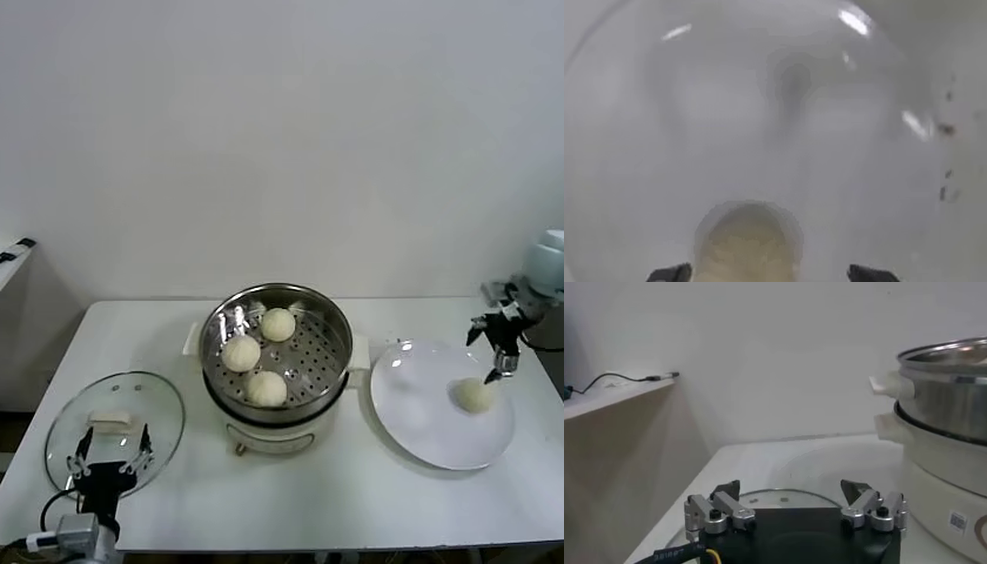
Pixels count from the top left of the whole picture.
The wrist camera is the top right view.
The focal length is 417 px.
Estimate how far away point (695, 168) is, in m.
0.353
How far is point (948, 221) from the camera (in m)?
0.374
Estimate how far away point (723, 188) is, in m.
0.355
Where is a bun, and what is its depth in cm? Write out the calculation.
Location: (770, 280)
Edge pixels: (697, 258), (794, 258)
Size in pixels = 794 - 697 = 97 px
True size ≈ 8.2 cm
Depth = focal length × true size / size in pixels = 417 × 8.2 / 97 = 35.3 cm
